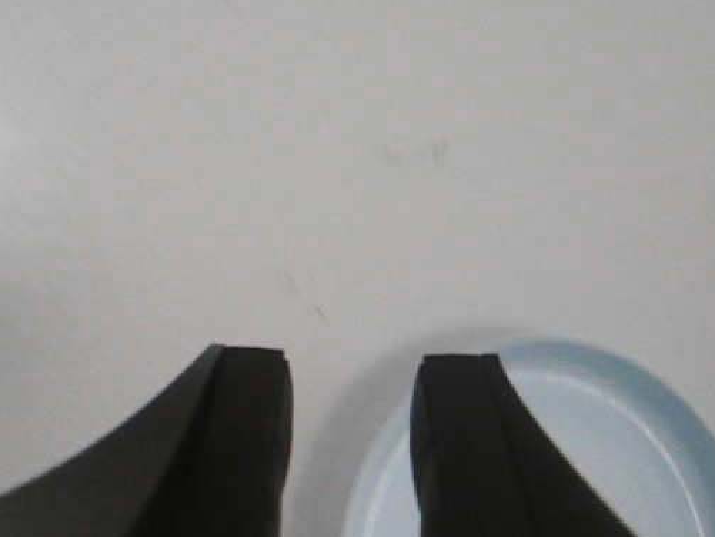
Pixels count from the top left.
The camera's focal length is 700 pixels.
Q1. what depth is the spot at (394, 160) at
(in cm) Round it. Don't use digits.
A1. thirty-two centimetres

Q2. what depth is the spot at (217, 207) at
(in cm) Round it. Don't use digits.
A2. thirty centimetres

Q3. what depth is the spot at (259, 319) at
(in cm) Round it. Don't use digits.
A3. twenty-nine centimetres

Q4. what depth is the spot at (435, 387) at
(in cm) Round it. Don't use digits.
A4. ten centimetres

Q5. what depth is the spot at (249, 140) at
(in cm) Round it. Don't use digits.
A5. thirty centimetres

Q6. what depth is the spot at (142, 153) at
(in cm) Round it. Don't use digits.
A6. twenty-nine centimetres

